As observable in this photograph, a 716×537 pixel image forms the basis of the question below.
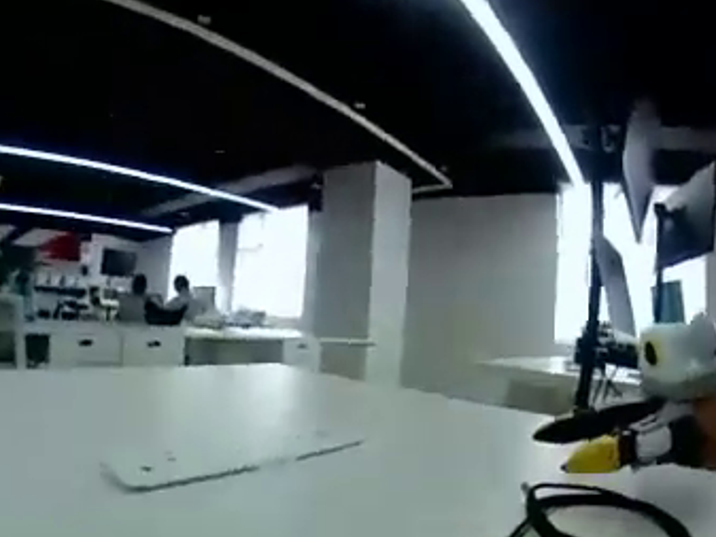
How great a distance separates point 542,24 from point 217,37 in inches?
80.29

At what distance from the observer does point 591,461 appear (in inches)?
12.01

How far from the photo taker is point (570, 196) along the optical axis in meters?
4.81

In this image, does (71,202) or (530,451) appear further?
(71,202)

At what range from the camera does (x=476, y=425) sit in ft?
2.10

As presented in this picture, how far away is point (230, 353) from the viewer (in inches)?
125.10

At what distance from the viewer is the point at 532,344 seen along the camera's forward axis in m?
4.74

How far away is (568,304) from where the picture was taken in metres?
4.61

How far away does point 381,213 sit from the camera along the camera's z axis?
4804mm

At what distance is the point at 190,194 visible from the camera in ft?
18.95

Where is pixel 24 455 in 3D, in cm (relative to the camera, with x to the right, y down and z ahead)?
(-29.5, 15.6, 29.0)

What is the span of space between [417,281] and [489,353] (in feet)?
4.31

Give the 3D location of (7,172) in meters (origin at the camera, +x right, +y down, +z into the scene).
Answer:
(-4.169, -1.420, 4.188)

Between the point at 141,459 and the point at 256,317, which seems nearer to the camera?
the point at 141,459

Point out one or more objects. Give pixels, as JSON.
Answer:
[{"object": "black Type-C cable", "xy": [606, 533]}]

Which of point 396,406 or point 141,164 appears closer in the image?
point 396,406

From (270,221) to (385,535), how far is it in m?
6.03

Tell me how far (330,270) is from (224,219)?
7.248ft
